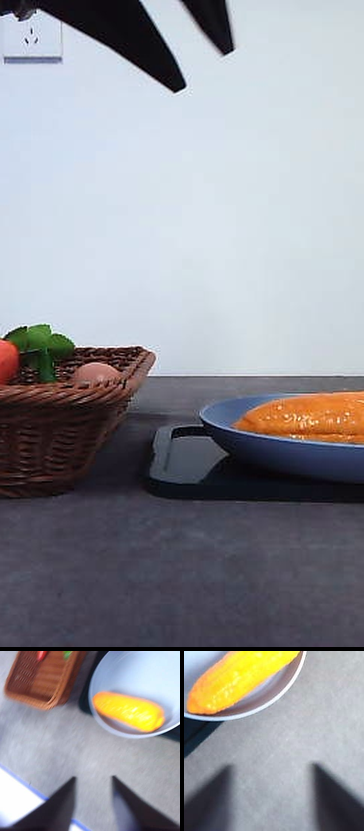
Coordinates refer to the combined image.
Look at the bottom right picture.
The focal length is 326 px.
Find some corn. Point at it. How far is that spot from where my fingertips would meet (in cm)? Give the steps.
Where the fingertips would meet: pixel (275, 771), depth ≈ 12.3 cm
Corn: pixel (244, 667), depth ≈ 31.7 cm
Ahead = object depth - fingertip depth = 31.7 - 12.3 = 19.4 cm
Right of the fingertips ≈ -2.8 cm
Down from the fingertips ≈ -5.4 cm
Total distance = √(ahead² + right² + down²) = √(19.4² + (-2.8)² + (-5.4)²) = 20.3 cm
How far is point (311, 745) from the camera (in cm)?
36.8
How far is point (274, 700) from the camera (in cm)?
33.1
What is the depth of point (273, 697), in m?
0.331
